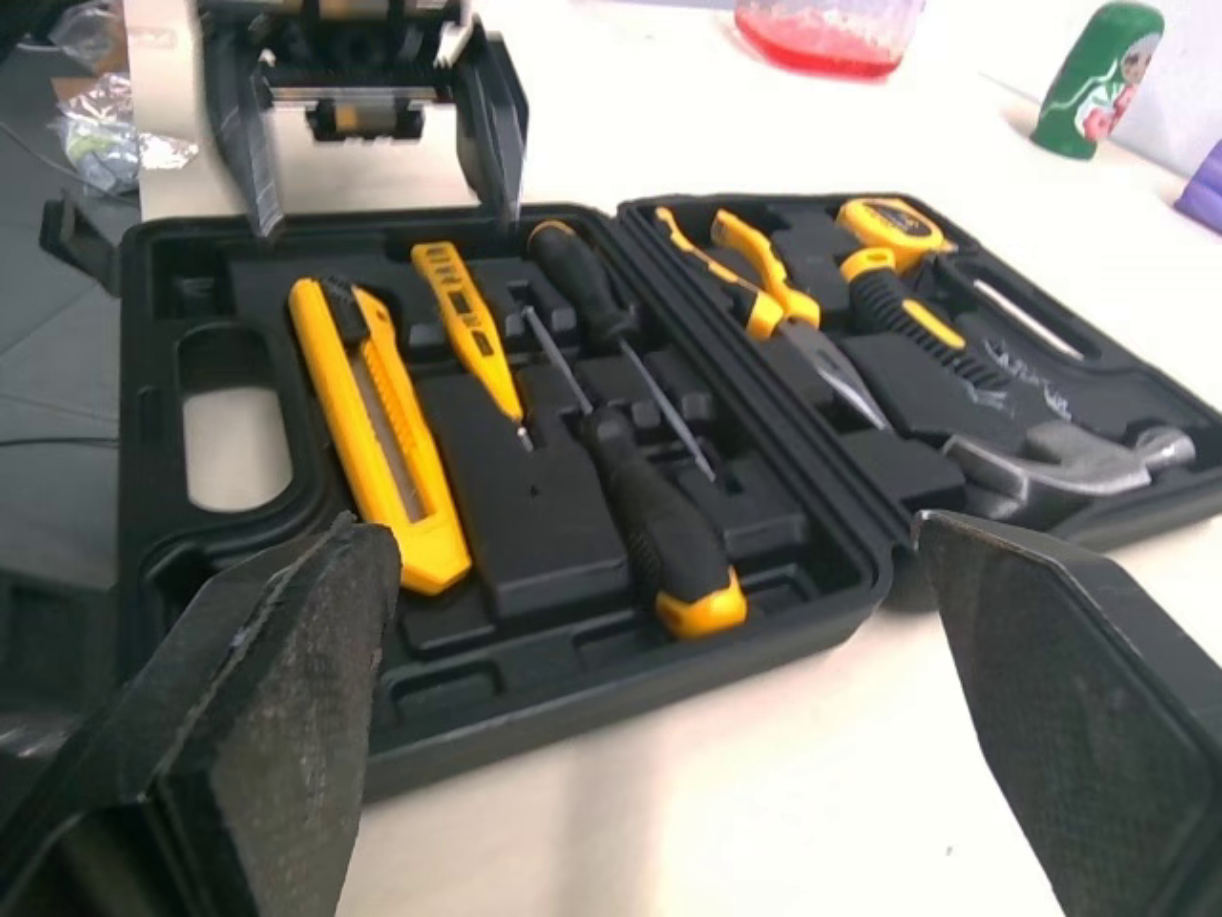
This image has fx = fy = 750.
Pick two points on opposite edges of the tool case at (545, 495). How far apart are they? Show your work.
Actual span ≈ 24.6 cm
Edge pixels: (120, 516), (963, 476)
Span in the image = √((963 − 120)² + (516 − 476)²) = 844 px
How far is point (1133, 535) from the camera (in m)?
0.25
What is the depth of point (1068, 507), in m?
0.25
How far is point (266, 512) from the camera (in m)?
0.19
